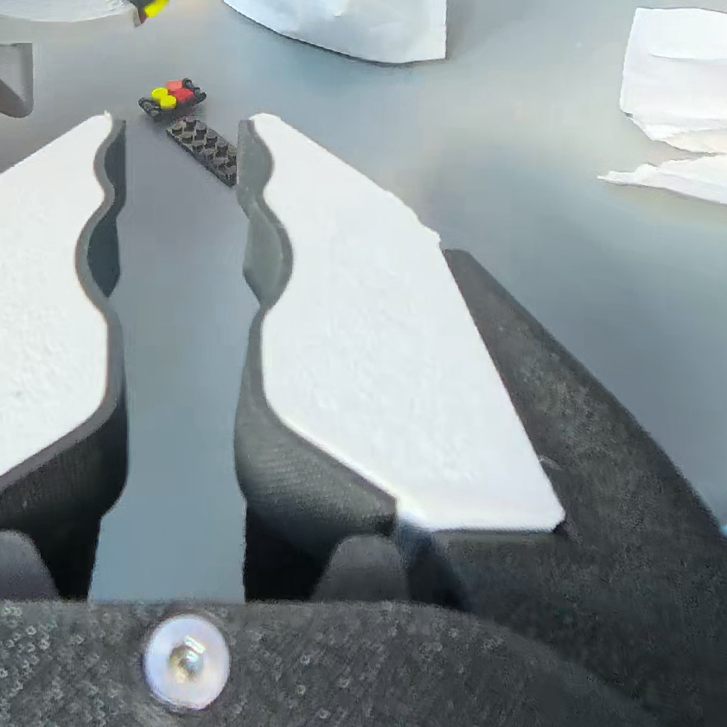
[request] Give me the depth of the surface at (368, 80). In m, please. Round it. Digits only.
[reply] 0.32
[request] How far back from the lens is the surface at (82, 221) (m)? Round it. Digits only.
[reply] 0.09
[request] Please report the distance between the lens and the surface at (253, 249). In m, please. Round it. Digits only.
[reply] 0.10
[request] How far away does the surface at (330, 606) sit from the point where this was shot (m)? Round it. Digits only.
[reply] 0.06
